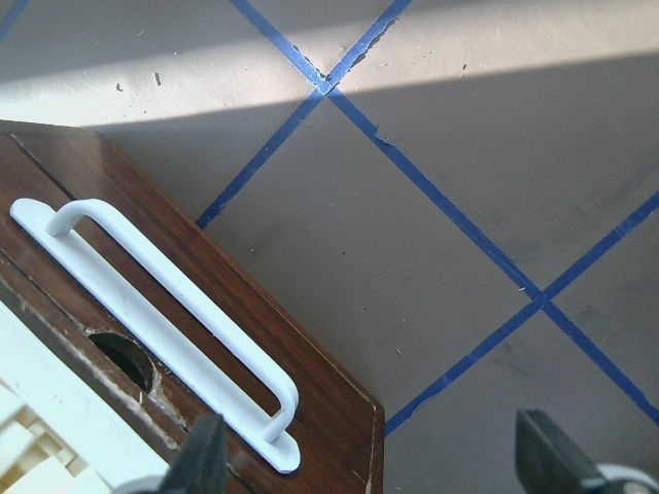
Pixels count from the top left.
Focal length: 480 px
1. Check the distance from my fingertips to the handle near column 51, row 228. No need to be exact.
approx. 8 inches
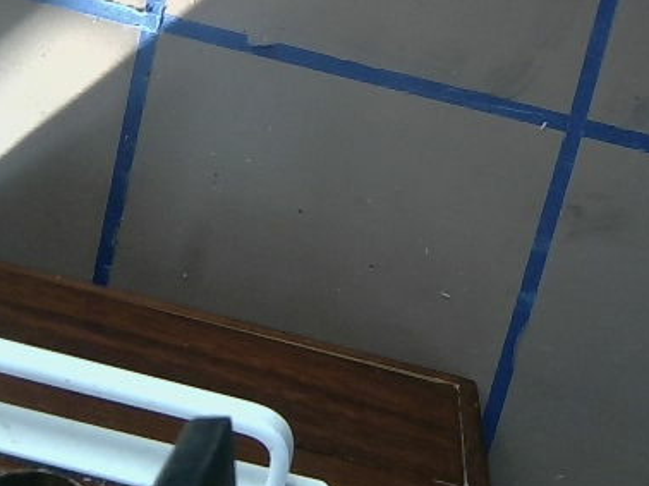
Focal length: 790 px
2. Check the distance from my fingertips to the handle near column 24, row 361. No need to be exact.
approx. 9 inches
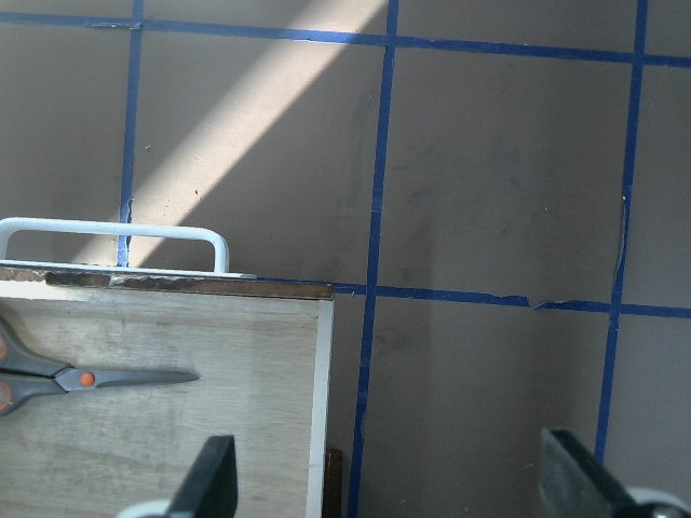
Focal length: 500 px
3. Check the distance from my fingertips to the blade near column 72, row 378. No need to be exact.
approx. 12 inches
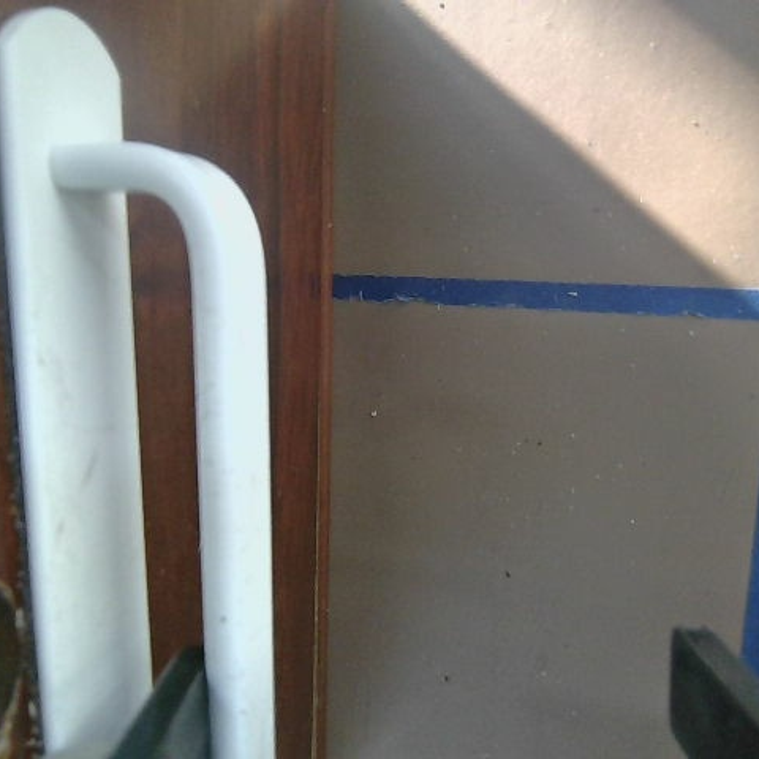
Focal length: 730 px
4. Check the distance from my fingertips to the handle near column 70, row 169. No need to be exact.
approx. 5 inches
